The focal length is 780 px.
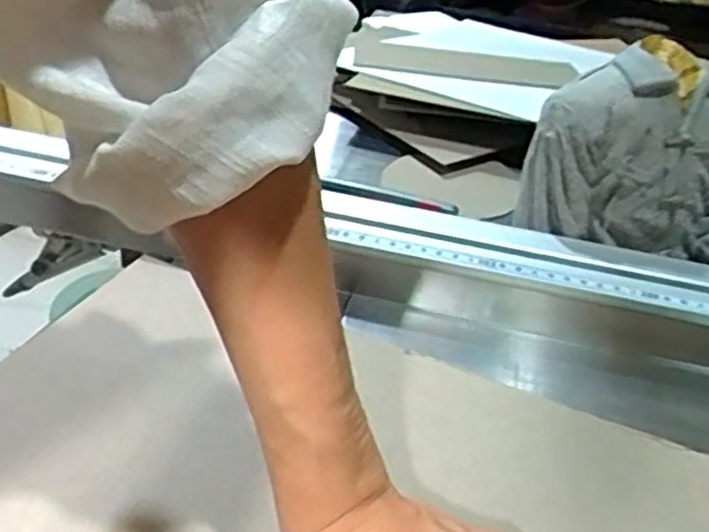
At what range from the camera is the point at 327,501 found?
0.998 ft

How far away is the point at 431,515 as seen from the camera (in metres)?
0.33

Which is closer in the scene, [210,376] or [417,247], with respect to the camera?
[210,376]

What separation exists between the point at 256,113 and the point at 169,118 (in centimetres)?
2.7

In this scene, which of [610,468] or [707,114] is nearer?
[610,468]

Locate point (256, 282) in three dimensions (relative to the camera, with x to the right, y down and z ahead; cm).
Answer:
(-3.5, 0.6, 28.1)

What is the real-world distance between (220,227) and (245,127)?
45 mm

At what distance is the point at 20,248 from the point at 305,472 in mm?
345

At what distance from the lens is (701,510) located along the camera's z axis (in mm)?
382

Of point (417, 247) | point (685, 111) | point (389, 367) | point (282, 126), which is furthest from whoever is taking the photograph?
point (685, 111)

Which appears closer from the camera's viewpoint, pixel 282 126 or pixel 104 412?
pixel 282 126

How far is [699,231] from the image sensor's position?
581 millimetres

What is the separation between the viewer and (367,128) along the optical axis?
728mm

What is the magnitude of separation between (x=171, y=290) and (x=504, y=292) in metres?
0.21

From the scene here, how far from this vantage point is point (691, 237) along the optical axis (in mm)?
578

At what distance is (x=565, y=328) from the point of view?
1.629 feet

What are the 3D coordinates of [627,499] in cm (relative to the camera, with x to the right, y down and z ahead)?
(13.6, 11.6, 38.6)

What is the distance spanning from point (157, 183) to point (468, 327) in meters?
0.30

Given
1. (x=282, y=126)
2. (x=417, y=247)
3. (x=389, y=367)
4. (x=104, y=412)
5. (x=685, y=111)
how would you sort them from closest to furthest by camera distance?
(x=282, y=126), (x=104, y=412), (x=389, y=367), (x=417, y=247), (x=685, y=111)

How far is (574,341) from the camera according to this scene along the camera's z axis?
1.629 ft

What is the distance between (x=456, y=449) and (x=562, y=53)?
2.416 feet

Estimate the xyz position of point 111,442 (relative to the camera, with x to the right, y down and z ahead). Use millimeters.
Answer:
(-118, 86, 384)

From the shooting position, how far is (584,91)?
0.54 meters
